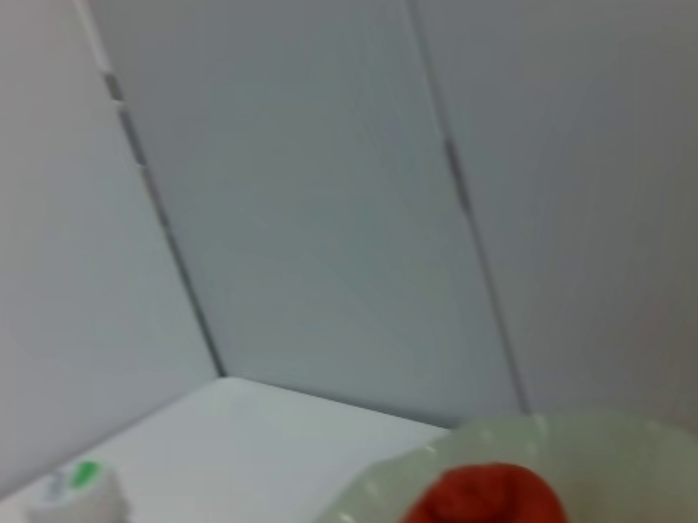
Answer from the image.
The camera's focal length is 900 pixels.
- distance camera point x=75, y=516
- 31.0 centimetres, roughly.
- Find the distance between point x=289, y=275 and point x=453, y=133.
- Estimated: 25.4 centimetres.
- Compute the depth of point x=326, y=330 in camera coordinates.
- Somewhere near 74.5 centimetres.
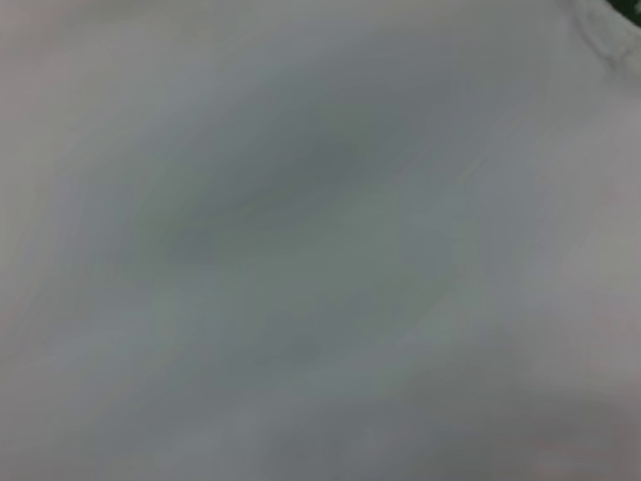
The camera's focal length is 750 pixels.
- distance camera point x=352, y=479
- 19.7 centimetres, roughly.
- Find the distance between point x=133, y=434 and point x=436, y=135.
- Estimated: 11.9 centimetres.
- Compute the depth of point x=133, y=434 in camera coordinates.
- Somewhere near 20.6 centimetres.
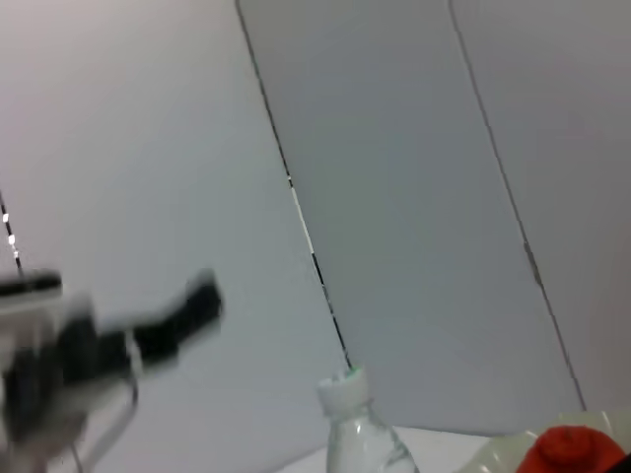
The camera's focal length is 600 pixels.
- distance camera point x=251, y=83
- 96.4 centimetres, roughly.
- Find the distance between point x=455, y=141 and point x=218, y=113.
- Estimated: 41.9 centimetres.
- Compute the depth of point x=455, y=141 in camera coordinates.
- Somewhere near 65.8 centimetres.
